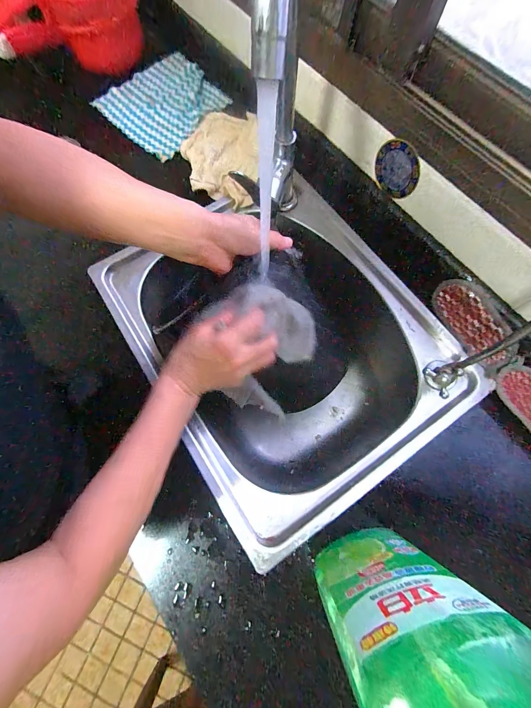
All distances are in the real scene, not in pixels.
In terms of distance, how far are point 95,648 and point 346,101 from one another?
1531 mm

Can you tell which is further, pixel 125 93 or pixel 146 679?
pixel 146 679

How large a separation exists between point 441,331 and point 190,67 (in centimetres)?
72.9

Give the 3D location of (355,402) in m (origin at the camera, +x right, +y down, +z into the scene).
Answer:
(0.177, 0.095, 0.562)

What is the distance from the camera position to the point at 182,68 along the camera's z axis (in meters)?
0.604

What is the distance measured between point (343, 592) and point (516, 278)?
0.410 meters

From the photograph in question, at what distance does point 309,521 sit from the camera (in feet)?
1.139

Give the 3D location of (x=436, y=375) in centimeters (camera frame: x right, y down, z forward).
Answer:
(21.5, 2.7, 36.1)

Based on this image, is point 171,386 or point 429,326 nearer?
point 171,386

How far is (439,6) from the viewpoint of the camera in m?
0.314

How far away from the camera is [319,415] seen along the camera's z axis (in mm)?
570

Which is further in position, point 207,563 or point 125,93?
point 125,93

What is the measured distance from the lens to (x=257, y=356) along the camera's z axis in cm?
31.7

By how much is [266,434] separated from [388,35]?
607 millimetres

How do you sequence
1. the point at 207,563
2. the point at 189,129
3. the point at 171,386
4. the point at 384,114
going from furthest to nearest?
the point at 189,129 > the point at 384,114 > the point at 207,563 > the point at 171,386

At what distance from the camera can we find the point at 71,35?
1.741 ft

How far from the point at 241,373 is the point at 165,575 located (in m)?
0.263

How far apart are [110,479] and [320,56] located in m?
0.589

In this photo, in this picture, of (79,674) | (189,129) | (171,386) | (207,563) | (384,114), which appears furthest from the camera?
(79,674)

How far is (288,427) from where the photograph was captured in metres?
0.567

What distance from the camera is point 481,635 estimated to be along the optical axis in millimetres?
160

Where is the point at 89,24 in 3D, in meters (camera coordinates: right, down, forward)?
(-0.320, -0.598, 0.519)

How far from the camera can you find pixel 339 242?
48.2cm
